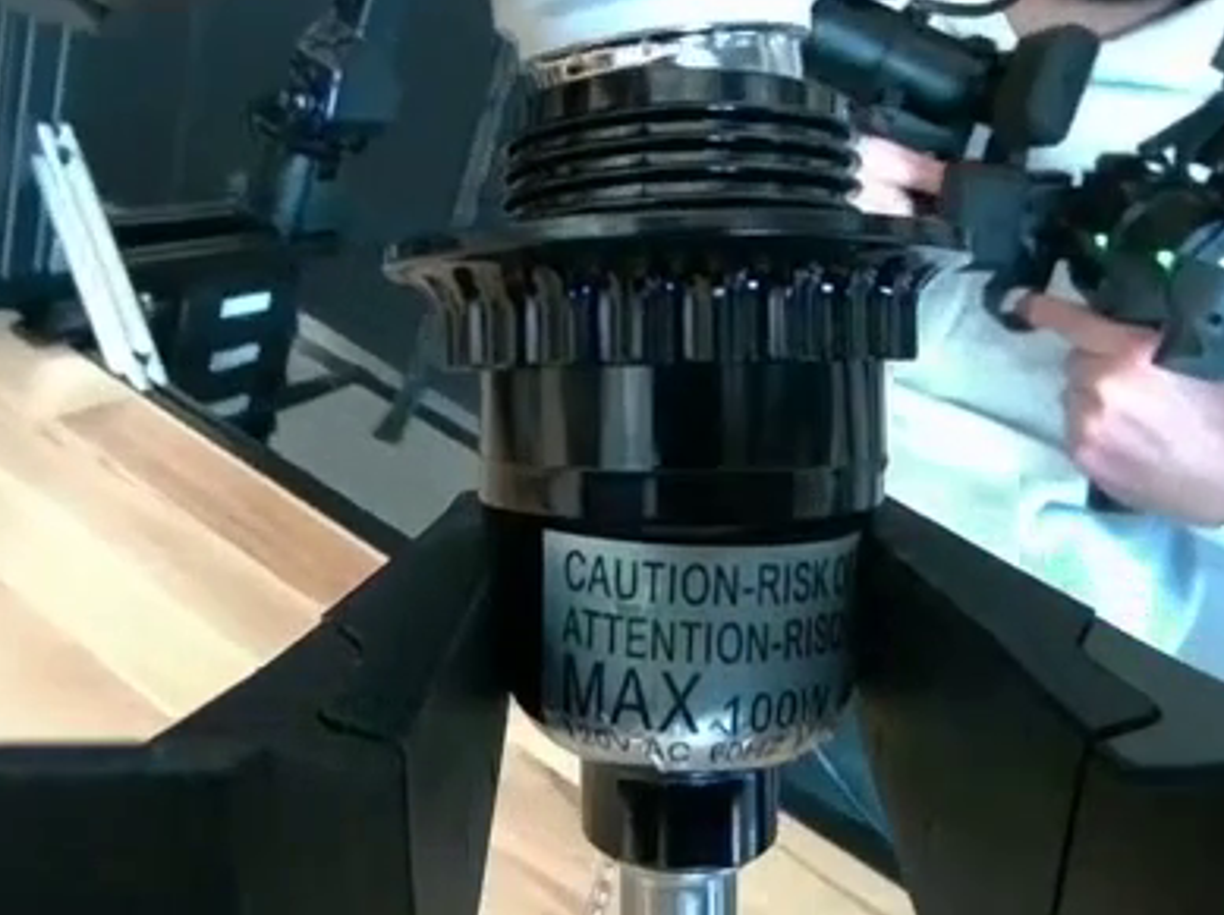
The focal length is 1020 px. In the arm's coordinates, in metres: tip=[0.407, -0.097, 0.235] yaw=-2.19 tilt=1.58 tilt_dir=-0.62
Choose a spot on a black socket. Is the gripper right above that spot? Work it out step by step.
Black socket: pixel (678, 419)
Going straight down, the gripper lands: below the picture
Offset right in the picture ≈ -0.010 m
Offset up in the picture ≈ -0.022 m (measured parallel to the ground, though from here the point appears above the landing spot)
Picture right, in the arm's axes = (cos(yaw), sin(yaw)) = (cos(-2.19), sin(-2.19)) = (-0.580, -0.814)
Picture up, in the arm's axes = (-sin(yaw), cos(yaw)) = (0.814, -0.580)
Move = offset right · picture right + offset up · picture up = -0.010 · (-0.580, -0.814) + (-0.022) · (0.814, -0.580) = (-0.012, 0.021) m
Goal = tip + move = (0.407, -0.097) + (-0.012, 0.021) = (0.395, -0.076) m
Length of the move = √((-0.012)² + 0.021²) = 0.024 m
Lined up (within 0.02 m)? 0.024 ≥ 0.02, so no
